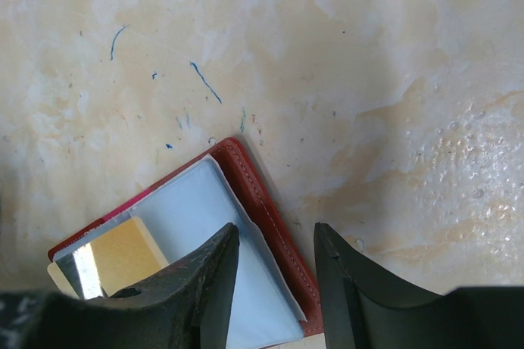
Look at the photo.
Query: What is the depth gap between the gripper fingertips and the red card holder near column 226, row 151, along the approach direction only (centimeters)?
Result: 3.3 cm
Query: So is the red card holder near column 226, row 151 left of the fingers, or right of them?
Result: left
